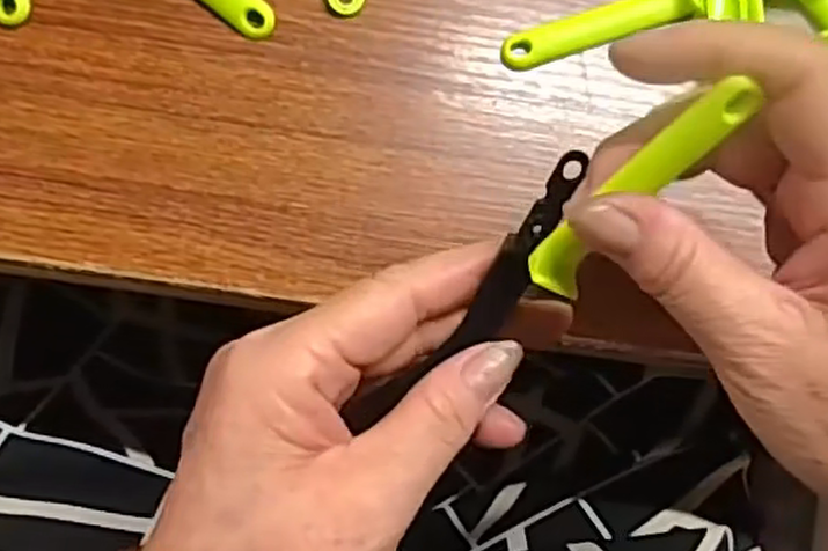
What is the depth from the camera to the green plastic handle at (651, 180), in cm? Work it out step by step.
Edge pixels: (744, 77), (541, 289)
Actual size across the line of sight ≈ 7.8 cm
Size in pixels = √((744 - 541)² + (289 - 77)²) = 294 px
Focal length ≈ 860 px
Depth = focal length × actual size / size in pixels = 860 × 7.8 / 294 = 22.8 cm
